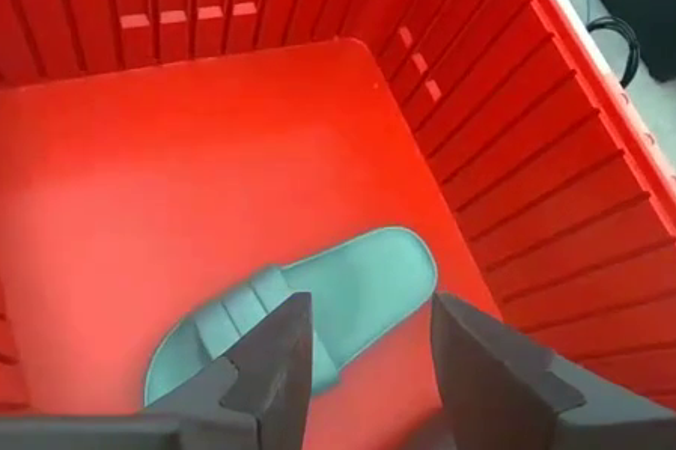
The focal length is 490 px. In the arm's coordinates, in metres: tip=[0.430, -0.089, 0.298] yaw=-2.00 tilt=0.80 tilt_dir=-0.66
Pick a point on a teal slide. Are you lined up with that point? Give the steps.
Teal slide: at (368, 279)
Going straight down, the gripper lands at: (257, 400)
Gap right in the image ≈ 0.083 m
Gap up in the image ≈ 0.095 m
Image right, in the arm's axes = (cos(yaw), sin(yaw)) = (cos(-2.00), sin(-2.00)) = (-0.416, -0.909)
Image up, in the arm's axes = (-sin(yaw), cos(yaw)) = (0.909, -0.416)
Move = gap right × image right + gap up × image up = 0.083 × (-0.416, -0.909) + 0.095 × (0.909, -0.416) = (0.052, -0.115) m
Goal = tip + move = (0.430, -0.089) + (0.052, -0.115) = (0.482, -0.204) m
Length of the move = √(0.052² + (-0.115)²) = 0.126 m
Lined up (within 0.02 m)? 0.126 ≥ 0.02, so no
